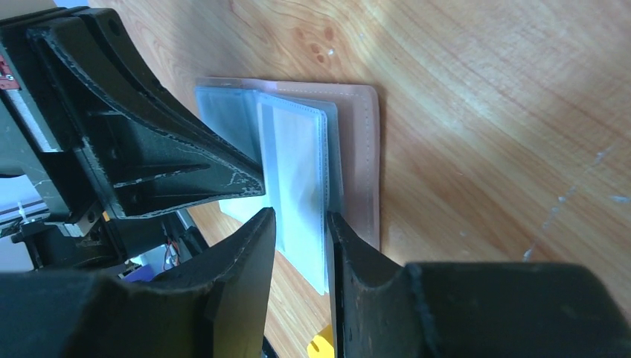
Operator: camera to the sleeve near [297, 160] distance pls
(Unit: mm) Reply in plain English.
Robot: The picture puts the sleeve near [297, 160] at a depth of 150 millimetres.
